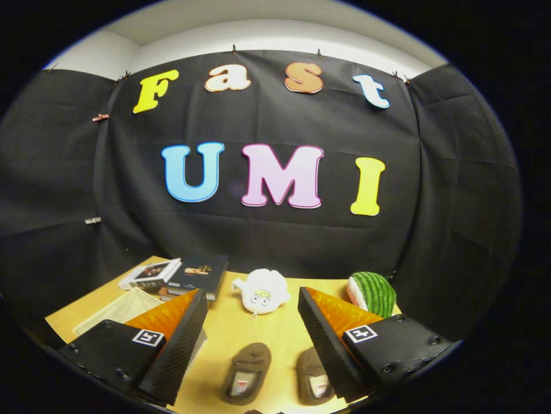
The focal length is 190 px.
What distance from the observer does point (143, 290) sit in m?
0.528

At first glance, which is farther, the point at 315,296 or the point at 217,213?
the point at 217,213

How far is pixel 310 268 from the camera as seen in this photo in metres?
0.897

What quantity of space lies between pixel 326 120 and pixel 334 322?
911mm

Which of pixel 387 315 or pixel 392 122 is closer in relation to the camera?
pixel 387 315

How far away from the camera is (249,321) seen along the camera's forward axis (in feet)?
1.538

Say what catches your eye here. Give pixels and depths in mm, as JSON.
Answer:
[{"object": "translucent storage box", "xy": [119, 310], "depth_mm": 268}, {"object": "plush toy", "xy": [262, 291], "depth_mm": 516}]

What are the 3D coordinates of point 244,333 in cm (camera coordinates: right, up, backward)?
(-7.6, -40.7, -41.2)

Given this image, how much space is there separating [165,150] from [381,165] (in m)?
1.087

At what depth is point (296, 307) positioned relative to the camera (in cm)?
54.7

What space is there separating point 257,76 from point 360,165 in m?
0.722

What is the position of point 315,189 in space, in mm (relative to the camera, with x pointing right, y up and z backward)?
(181, 91, -837)

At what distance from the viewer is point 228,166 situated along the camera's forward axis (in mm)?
816

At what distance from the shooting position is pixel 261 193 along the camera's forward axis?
83.7 centimetres

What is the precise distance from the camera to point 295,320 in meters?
0.479

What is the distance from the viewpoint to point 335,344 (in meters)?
0.063

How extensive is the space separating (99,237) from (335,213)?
133.6 centimetres
